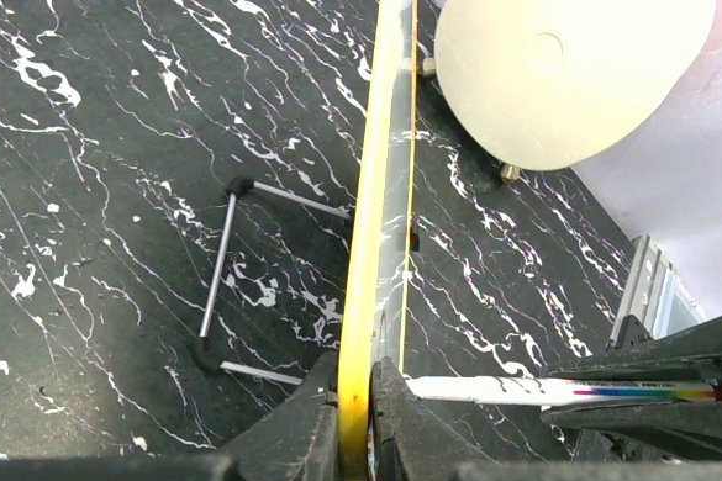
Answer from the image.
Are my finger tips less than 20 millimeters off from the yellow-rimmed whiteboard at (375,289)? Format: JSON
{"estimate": false}

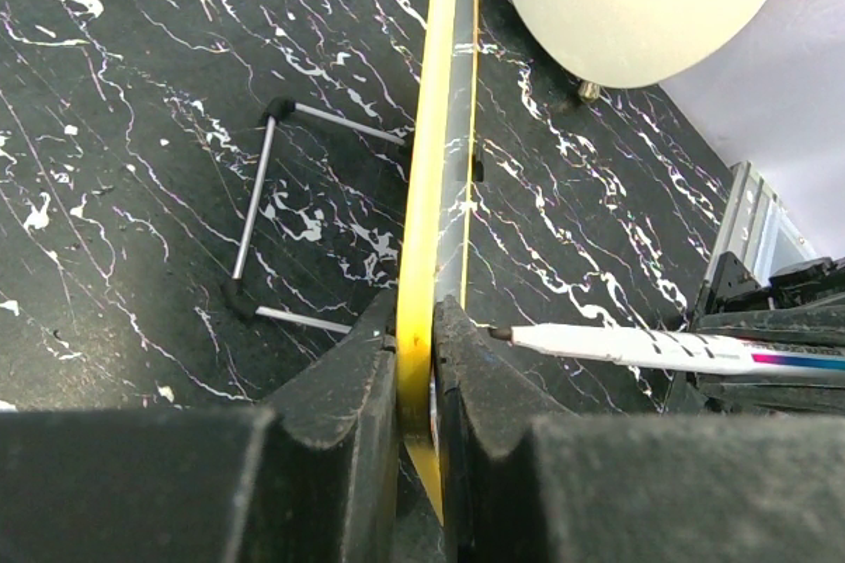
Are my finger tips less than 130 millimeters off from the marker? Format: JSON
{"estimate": true}

